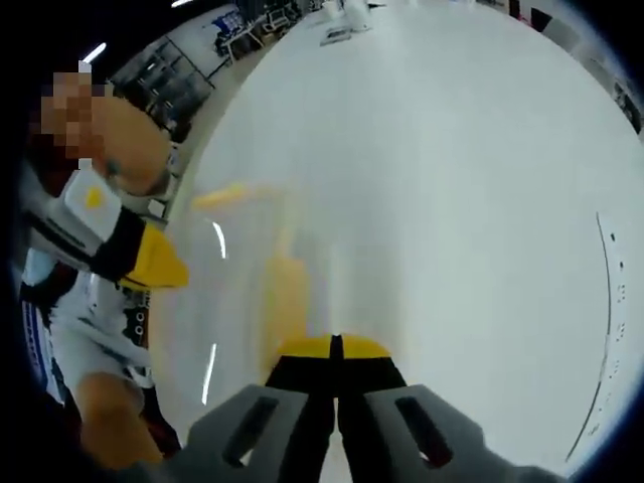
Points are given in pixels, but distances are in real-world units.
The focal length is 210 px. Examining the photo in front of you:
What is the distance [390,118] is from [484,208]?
0.143 metres

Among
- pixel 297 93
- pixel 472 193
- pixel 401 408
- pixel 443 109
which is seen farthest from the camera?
pixel 297 93

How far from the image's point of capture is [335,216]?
190 mm

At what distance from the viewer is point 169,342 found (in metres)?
0.228

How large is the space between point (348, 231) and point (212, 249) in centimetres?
17.4

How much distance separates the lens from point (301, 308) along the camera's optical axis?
0.571 feet

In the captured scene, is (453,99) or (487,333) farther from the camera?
(453,99)

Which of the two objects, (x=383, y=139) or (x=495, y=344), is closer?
(x=495, y=344)

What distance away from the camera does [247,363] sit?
173mm

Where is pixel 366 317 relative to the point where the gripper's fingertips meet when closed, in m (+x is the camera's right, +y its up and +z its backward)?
(0.013, -0.001, -0.027)

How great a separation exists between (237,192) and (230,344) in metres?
0.184

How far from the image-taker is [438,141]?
0.179m

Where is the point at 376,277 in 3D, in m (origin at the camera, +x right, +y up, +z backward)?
(0.033, -0.026, -0.162)

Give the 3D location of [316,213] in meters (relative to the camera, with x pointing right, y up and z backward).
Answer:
(-0.017, 0.028, -0.198)

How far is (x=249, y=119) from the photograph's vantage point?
0.314m

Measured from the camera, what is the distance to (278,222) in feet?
0.690

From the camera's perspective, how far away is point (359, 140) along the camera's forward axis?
0.688 ft

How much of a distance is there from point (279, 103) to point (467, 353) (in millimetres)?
416

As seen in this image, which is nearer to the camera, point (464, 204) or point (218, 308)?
point (464, 204)

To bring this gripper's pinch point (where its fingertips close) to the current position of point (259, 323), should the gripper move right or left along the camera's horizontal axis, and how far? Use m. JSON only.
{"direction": "left", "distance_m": 0.083}

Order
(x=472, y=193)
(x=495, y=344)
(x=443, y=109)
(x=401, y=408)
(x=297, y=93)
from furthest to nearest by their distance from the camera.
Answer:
(x=297, y=93)
(x=443, y=109)
(x=472, y=193)
(x=495, y=344)
(x=401, y=408)

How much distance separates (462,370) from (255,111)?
46.4cm

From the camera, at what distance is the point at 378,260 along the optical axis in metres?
0.165

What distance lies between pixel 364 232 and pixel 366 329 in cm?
7.8

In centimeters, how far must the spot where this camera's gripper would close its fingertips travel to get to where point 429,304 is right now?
6.1

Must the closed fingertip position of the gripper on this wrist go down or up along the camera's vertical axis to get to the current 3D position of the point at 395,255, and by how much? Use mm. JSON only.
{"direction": "up", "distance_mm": 46}

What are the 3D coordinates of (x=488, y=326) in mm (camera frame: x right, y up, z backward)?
(115, -62, -119)
